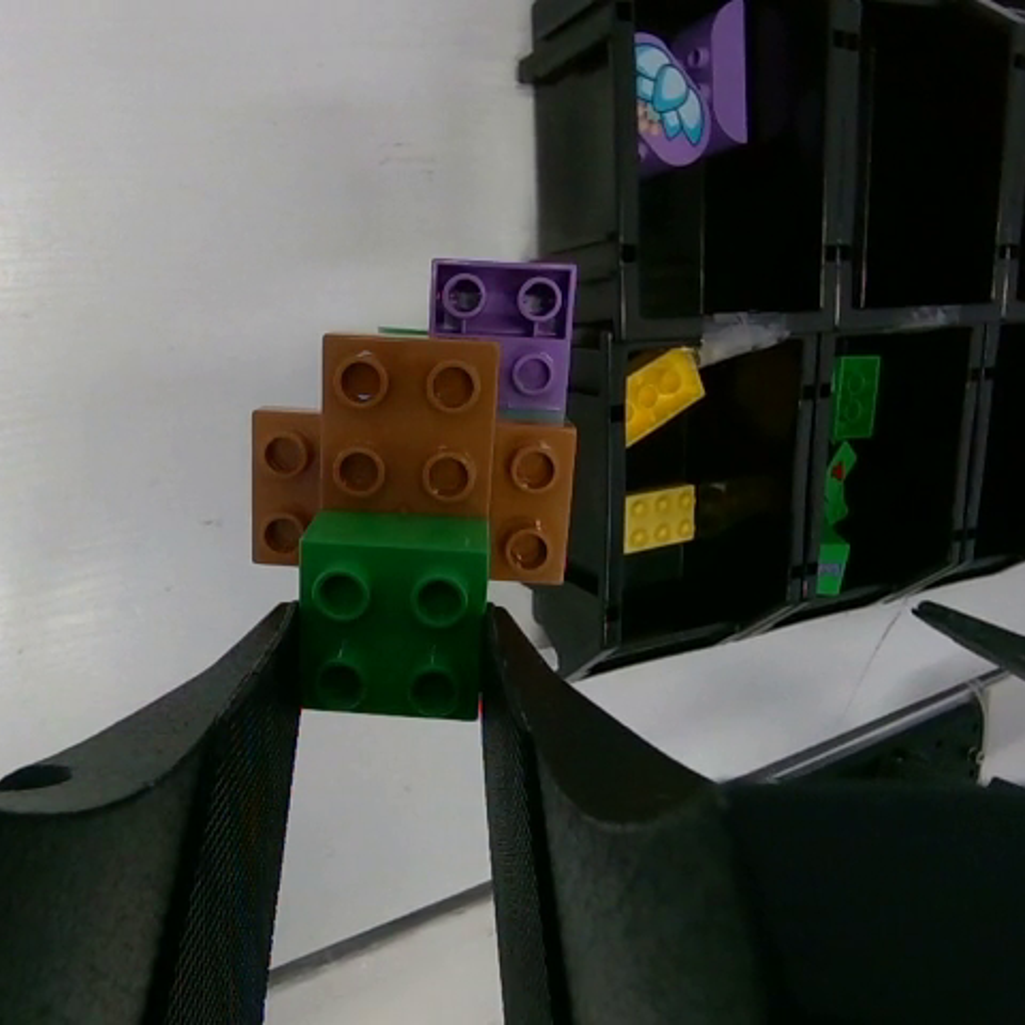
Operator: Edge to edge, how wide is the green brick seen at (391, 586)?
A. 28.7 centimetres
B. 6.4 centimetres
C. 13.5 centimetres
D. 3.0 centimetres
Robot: D.
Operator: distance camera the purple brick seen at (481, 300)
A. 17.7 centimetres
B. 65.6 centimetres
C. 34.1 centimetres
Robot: A.
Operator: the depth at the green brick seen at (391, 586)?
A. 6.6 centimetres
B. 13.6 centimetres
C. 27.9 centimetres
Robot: B.
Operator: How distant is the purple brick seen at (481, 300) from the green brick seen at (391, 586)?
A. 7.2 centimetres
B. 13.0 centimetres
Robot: A.
